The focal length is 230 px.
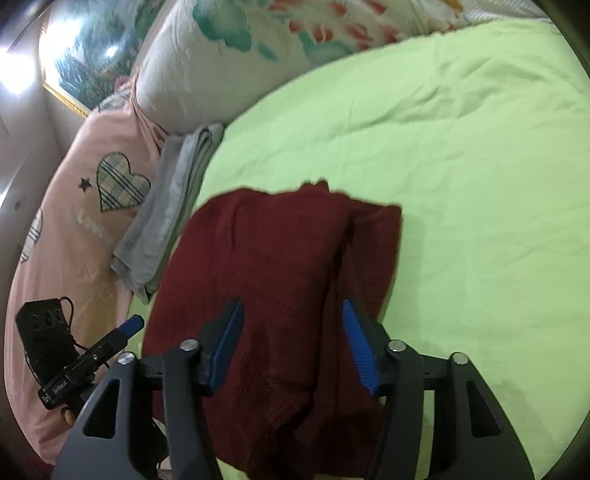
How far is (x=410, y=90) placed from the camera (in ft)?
0.673

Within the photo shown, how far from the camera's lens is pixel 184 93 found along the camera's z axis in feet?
1.513

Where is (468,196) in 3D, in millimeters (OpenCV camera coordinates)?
(138, -37, 135)

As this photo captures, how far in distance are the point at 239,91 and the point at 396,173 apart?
0.446 meters

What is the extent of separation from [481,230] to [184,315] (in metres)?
0.242

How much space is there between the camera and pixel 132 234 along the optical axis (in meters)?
0.573

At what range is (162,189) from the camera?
1.947 ft

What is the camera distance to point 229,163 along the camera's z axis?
0.435 metres

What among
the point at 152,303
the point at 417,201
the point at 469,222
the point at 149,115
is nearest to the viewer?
the point at 469,222

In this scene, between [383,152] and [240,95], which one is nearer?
[383,152]

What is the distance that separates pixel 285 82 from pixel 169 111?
382 mm

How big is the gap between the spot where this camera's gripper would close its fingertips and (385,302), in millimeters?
69

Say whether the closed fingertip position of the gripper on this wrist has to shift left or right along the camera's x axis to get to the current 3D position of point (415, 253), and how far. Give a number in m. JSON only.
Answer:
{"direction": "right", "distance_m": 0.090}

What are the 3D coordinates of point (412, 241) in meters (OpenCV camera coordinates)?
(0.092, -0.003, 0.158)

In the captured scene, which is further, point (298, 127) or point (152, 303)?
point (152, 303)

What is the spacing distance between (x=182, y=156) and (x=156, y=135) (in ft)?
0.750

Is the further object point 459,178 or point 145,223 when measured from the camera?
point 145,223

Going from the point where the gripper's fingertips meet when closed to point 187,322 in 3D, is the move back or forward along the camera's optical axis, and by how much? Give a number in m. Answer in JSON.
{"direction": "forward", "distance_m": 0.040}

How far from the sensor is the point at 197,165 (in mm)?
508

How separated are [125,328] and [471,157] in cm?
39.3

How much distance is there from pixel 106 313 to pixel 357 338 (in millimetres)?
689

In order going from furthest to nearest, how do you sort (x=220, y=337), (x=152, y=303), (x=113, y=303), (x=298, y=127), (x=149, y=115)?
(x=149, y=115) → (x=113, y=303) → (x=152, y=303) → (x=298, y=127) → (x=220, y=337)

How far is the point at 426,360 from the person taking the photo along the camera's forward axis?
2.61 inches

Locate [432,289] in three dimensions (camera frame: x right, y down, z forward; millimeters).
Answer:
(95, 30, 131)

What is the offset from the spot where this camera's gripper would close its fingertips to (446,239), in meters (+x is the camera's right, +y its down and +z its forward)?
(0.111, -0.041, 0.009)

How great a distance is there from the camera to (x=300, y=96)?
352 millimetres

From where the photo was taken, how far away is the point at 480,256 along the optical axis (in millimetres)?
113
